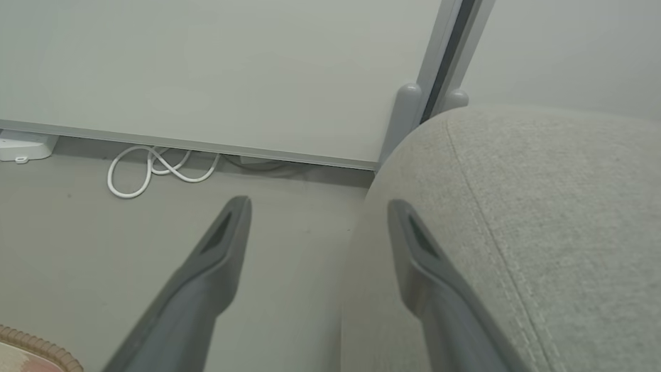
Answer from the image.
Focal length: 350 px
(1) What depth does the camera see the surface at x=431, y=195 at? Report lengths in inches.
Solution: Around 9.0 inches
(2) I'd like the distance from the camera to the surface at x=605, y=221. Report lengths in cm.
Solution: Around 16.6 centimetres
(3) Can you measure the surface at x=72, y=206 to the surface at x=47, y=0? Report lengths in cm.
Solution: Around 32.7 centimetres
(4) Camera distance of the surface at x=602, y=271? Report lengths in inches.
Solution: Around 5.7 inches
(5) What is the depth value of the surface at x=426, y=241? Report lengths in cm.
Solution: Around 9.0 centimetres
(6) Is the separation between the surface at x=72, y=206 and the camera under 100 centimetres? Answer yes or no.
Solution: Yes
